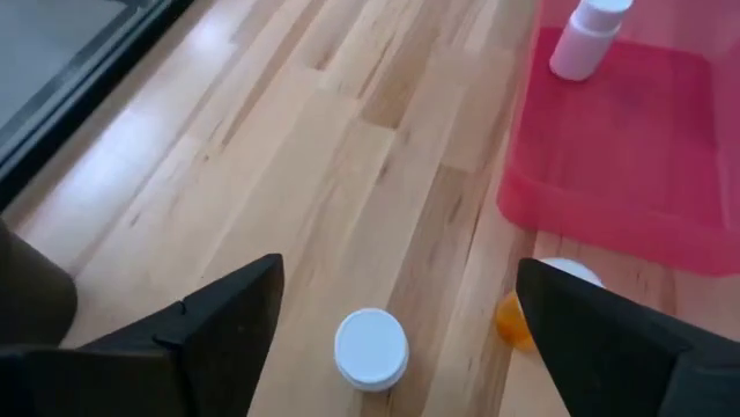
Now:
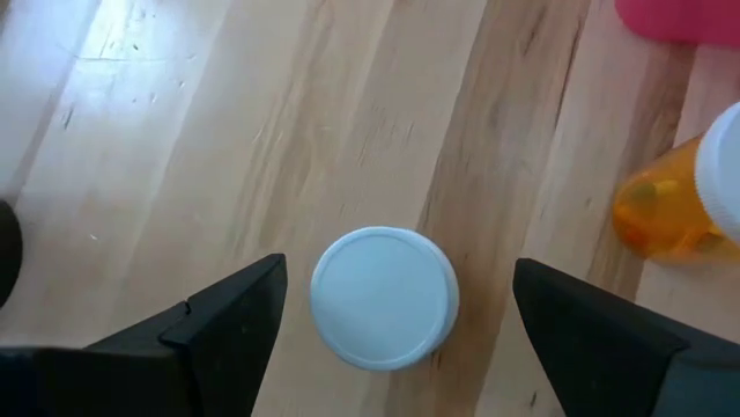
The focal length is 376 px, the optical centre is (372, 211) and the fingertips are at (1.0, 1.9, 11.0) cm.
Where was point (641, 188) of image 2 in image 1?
[511, 305]
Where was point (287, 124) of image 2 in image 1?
[302, 242]
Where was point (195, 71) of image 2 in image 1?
[239, 202]
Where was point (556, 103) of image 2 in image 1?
[466, 253]
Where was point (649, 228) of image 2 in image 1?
[514, 329]
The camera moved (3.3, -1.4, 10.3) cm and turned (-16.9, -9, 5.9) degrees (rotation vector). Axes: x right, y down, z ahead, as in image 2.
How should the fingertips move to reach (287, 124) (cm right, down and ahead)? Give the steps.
In image 1: (302, 242)
Lens distortion: small
Corrected for the turn = (302, 242) rotated by (16.9, 9, -5.9) degrees = (359, 134)
Shift in x = 359 - 287 = 72 px
Pixels from centre = 359 - 372 = -13 px
Depth = (focal length * move right - pixels from centre * move ahead) / shift = (376 * 3.3 - (-13) * 10.3) / 72 = (1240.8 - (-133.9)) / 72 = 1374.7 / 72 = 19.1 cm
Right of the camera = (x - centre x) * depth / focal length = (287 - 372) * 19.1 / 376 = -4.3 cm
Down from the camera = (y - centre y) * depth / focal length = (124 - 211) * 19.1 / 376 = -4.4 cm
Offset = (right, down, depth) - fingertips = (-4.3, -4.4, 19.1) - (1.0, 1.9, 11.0) = (-5.3, -6.3, 8.1) cm
If I closed now, would that point be between the fingertips? no
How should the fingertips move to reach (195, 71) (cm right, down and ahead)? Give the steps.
In image 1: (239, 202)
Lens distortion: small
Corrected for the turn = (239, 202) rotated by (16.9, 9, -5.9) degrees = (292, 101)
Shift in x = 292 - 195 = 97 px
Pixels from centre = 292 - 372 = -80 px
Depth = (focal length * move right - pixels from centre * move ahead) / shift = (376 * 3.3 - (-80) * 10.3) / 97 = (1240.8 - (-824)) / 97 = 2064.8 / 97 = 21.3 cm
Right of the camera ~ -10.1 cm
Down from the camera ~ -8.0 cm
Offset = (right, down, depth) - fingertips = (-10.1, -8.0, 21.3) - (1.0, 1.9, 11.0) = (-11.1, -9.9, 10.3) cm
If I closed now, would that point be between the fingertips? no
